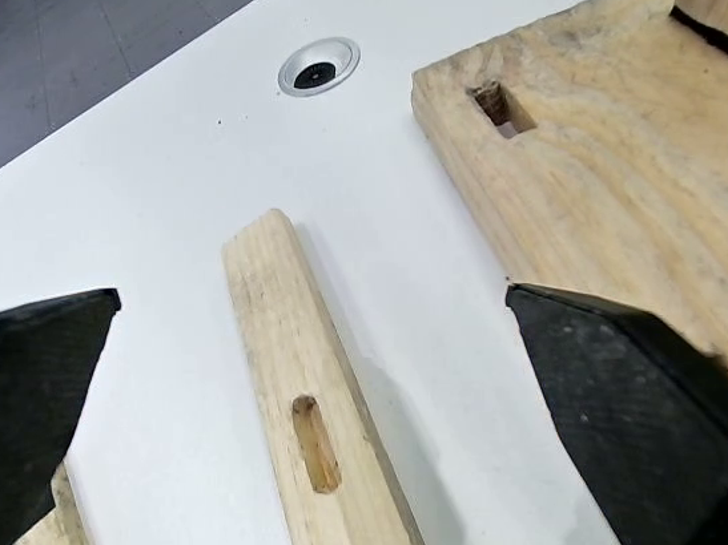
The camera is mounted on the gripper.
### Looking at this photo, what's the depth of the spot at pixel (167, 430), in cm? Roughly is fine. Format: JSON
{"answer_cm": 18}

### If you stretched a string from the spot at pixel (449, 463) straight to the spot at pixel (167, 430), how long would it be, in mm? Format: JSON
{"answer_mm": 129}

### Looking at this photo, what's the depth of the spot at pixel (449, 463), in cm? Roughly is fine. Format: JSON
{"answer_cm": 14}

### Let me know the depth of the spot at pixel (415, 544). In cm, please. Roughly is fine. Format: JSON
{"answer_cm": 12}

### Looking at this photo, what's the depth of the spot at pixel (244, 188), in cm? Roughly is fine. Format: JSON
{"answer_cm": 26}

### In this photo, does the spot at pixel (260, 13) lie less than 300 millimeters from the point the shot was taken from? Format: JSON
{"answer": false}

